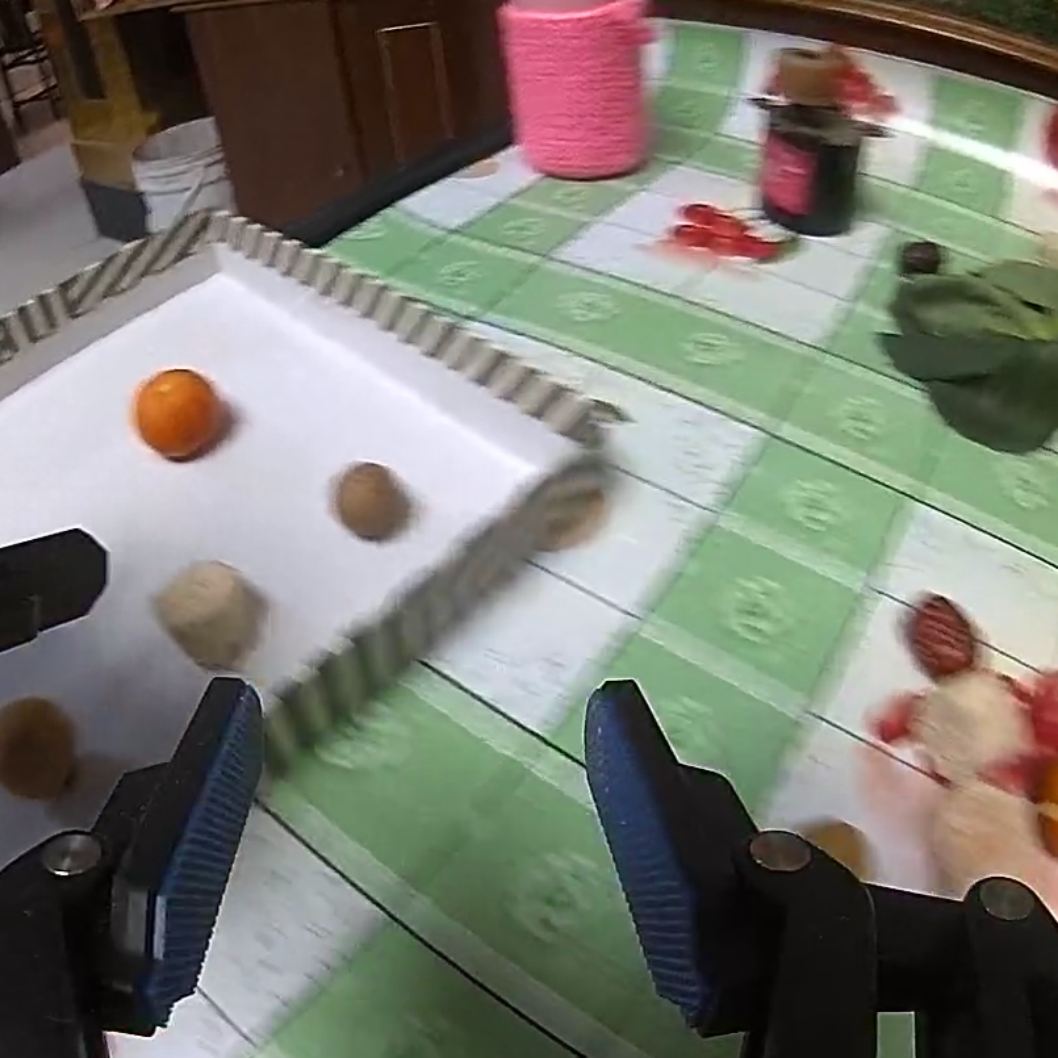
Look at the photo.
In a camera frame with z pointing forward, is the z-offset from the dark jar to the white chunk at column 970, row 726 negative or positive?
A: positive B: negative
B
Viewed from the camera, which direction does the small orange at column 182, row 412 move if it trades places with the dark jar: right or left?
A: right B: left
A
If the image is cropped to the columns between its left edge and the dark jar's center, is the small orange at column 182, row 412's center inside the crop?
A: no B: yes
B
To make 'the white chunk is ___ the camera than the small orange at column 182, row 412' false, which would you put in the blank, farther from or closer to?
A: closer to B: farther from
B
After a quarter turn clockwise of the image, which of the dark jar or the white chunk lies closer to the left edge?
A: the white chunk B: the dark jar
A
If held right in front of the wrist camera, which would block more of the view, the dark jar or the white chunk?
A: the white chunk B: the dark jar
B
